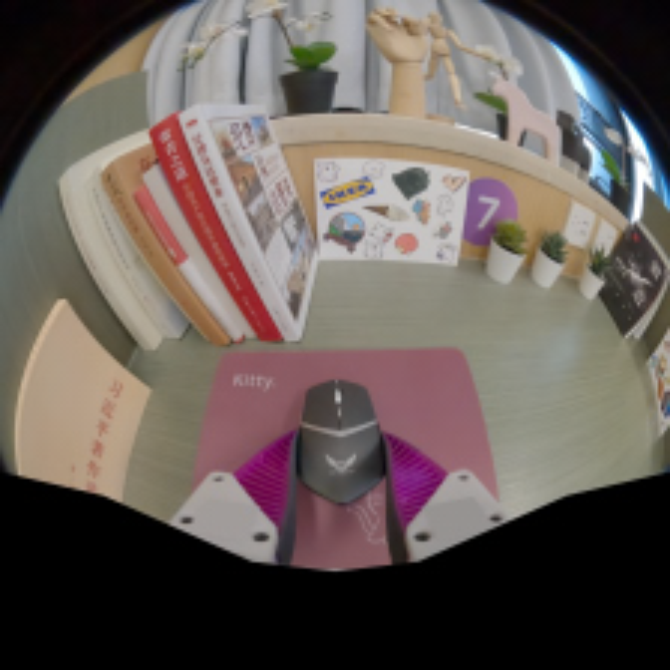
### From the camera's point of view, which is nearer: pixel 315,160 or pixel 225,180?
Pixel 225,180 is closer.

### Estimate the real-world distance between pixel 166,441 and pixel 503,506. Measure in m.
That's roughly 0.324 m.

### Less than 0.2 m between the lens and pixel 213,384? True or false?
false

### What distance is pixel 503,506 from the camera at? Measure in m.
The depth is 0.151 m.

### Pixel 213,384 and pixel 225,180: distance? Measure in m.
They're about 0.191 m apart.

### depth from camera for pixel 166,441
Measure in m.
Close to 0.203 m.

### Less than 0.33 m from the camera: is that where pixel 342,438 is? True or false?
true

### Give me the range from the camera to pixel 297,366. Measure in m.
About 0.257 m.

